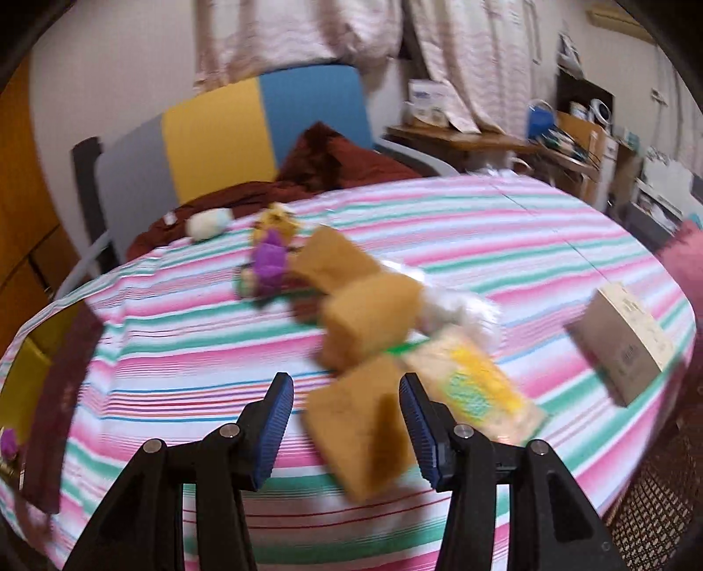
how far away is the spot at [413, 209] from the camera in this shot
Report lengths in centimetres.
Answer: 37.8
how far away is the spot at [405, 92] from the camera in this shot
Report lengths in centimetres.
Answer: 99.9
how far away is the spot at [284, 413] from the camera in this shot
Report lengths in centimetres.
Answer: 9.7
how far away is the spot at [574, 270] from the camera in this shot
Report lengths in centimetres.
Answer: 24.1
